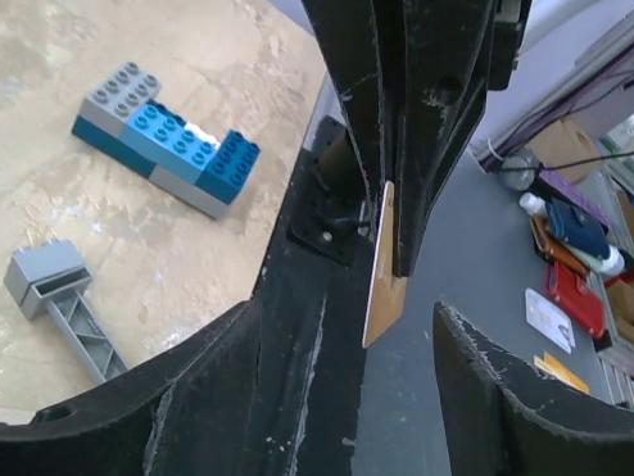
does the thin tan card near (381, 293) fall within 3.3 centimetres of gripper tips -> no
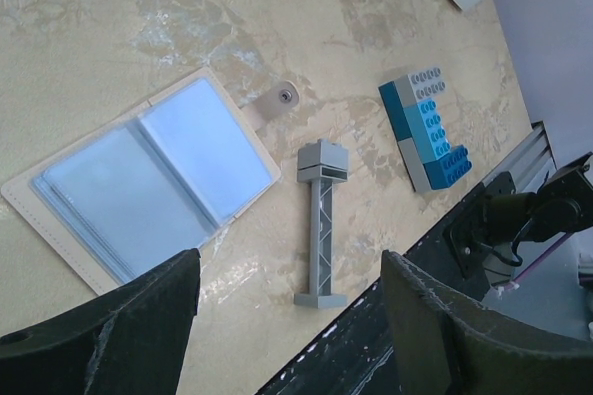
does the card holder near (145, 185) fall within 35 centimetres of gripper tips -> yes
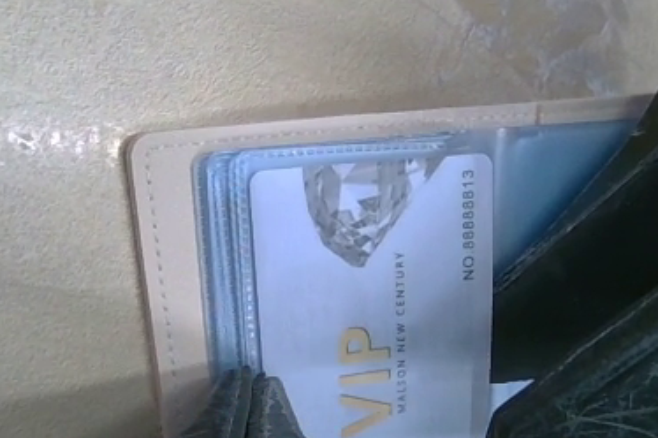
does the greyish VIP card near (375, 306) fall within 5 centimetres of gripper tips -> yes
